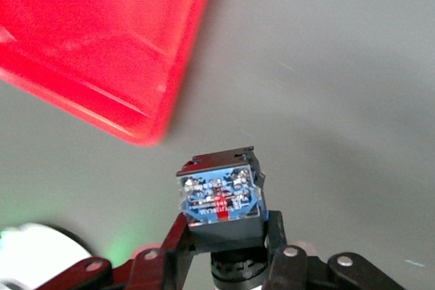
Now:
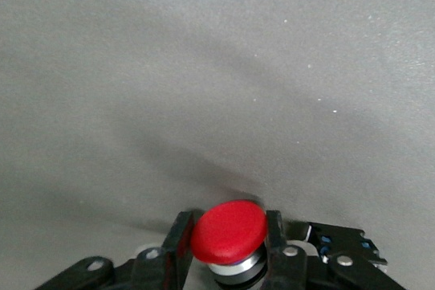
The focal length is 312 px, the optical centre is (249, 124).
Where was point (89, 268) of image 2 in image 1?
on the gripper
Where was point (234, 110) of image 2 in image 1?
out of view
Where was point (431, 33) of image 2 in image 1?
out of view
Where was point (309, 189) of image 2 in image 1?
out of view
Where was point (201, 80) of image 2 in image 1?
out of view
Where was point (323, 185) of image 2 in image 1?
out of view
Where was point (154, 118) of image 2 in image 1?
out of view
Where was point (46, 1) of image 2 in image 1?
out of view
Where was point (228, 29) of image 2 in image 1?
out of view
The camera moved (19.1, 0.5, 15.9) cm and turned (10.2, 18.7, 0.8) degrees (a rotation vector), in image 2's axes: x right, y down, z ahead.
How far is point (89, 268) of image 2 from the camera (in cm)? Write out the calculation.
Match in image 1: it moves with the camera, so can't triangulate
Estimated depth ≈ 10.7 cm
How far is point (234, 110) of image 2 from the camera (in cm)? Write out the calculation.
Match in image 1: out of view, so can't triangulate
Estimated depth ≈ 14.8 cm
